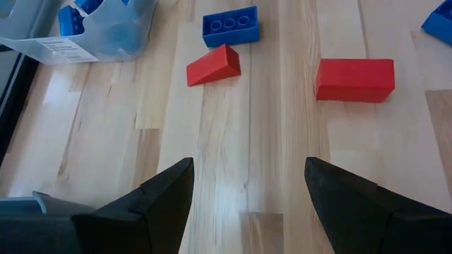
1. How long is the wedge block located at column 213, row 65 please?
6.4 centimetres.
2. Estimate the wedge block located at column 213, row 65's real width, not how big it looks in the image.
3.3 centimetres.
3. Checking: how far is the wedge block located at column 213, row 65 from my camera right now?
25.2 centimetres.
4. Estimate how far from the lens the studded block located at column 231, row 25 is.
25.8 centimetres.
